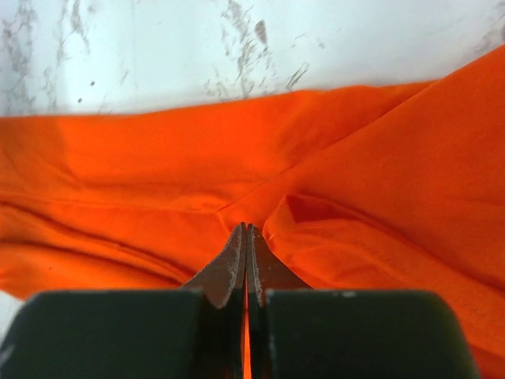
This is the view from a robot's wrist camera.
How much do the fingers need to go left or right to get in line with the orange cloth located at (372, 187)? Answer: I'd say 6.5 centimeters to the right.
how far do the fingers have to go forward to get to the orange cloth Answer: 2.3 centimeters ahead.
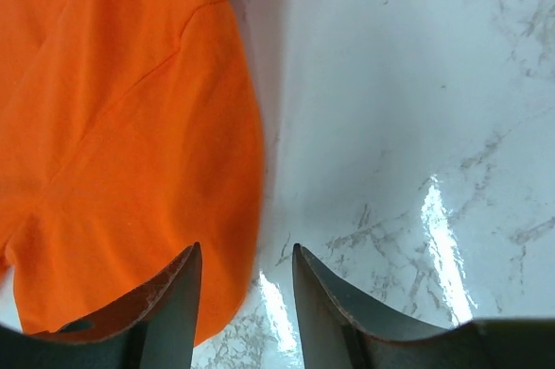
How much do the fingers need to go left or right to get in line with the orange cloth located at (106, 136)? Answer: I'd say 6.9 centimeters to the left.
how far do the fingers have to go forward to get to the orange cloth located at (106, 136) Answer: 6.3 centimeters ahead.
